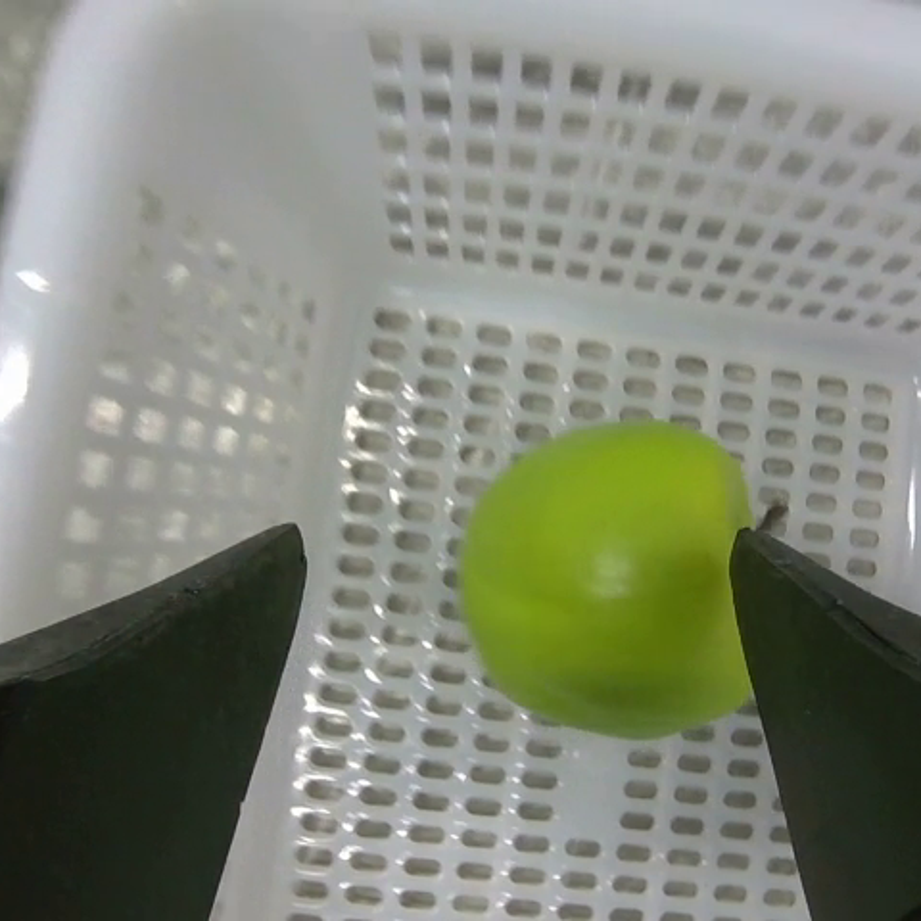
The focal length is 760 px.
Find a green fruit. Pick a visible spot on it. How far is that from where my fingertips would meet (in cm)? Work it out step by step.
Where the fingertips would meet: pixel (513, 550), depth ≈ 14.9 cm
Green fruit: pixel (595, 557), depth ≈ 16.2 cm
Forward = object depth - fingertip depth = 16.2 - 14.9 = 1.3 cm
Right of the fingertips ≈ 1.7 cm
Down from the fingertips ≈ 0.3 cm
Straight-line distance = √(forward² + right² + down²) = √(1.3² + 1.7² + 0.3²) = 2.2 cm
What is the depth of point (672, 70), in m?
0.143
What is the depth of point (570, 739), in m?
0.227
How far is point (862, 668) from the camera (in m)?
0.090
